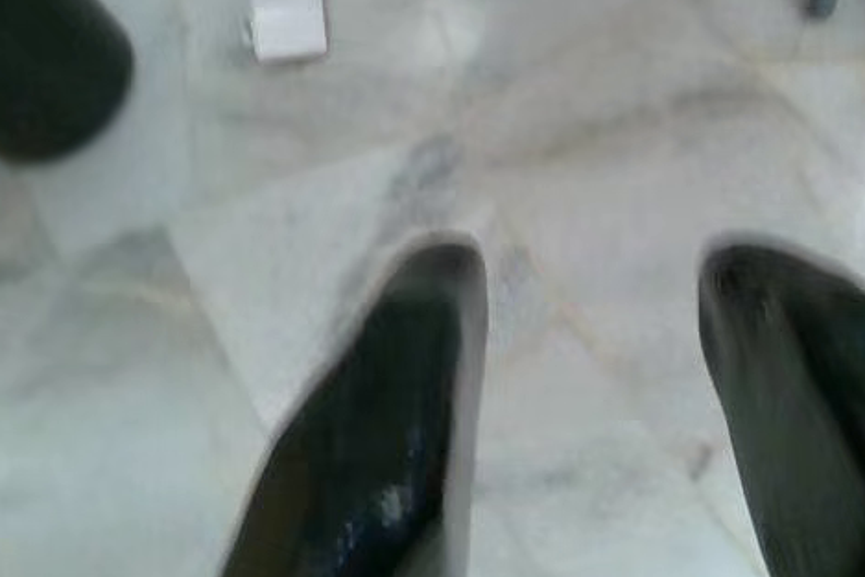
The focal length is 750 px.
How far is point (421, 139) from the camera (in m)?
0.79
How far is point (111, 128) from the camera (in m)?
0.88
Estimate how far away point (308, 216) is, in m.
0.79
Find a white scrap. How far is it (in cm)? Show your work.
Position in the image: (288, 21)
Edge pixels: (247, 24), (326, 17)
Size in pixels = √((326 - 247)² + (24 - 17)²) = 79 px
True size ≈ 8.9 cm
Distance = focal length × true size / size in pixels = 750 × 8.9 / 79 = 84.5 cm
